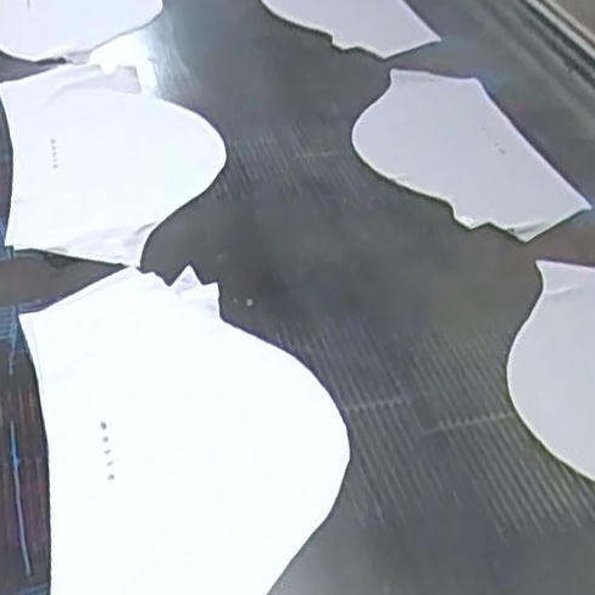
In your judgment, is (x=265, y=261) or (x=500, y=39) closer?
(x=265, y=261)

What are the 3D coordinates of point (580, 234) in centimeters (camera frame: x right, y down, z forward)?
(39.7, -8.8, 119.7)

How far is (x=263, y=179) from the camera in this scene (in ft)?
3.946

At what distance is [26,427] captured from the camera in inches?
32.15

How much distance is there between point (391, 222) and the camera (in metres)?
1.159

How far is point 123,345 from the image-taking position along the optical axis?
93.7cm

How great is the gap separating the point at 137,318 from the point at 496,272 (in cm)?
46.8

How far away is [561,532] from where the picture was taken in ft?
2.665

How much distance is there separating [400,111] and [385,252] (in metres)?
0.435

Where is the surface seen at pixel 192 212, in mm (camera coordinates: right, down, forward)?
(-140, -112, 1124)

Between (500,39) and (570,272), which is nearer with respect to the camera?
(570,272)

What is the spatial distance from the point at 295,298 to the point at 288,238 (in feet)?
0.408

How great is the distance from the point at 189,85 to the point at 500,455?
0.852 m

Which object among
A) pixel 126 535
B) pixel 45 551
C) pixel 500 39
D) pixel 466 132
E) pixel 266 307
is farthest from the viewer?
pixel 500 39

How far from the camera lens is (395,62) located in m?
1.603

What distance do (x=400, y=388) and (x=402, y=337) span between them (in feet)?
0.257

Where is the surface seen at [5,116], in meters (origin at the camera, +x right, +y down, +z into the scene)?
(-0.423, -0.262, 1.222)

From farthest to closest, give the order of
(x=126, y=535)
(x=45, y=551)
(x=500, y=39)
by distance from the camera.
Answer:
(x=500, y=39) > (x=126, y=535) > (x=45, y=551)

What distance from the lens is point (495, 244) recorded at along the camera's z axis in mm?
1173

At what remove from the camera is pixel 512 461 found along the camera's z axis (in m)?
0.872

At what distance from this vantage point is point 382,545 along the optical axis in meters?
0.770

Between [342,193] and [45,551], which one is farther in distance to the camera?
[342,193]

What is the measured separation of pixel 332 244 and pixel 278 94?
1.780 ft
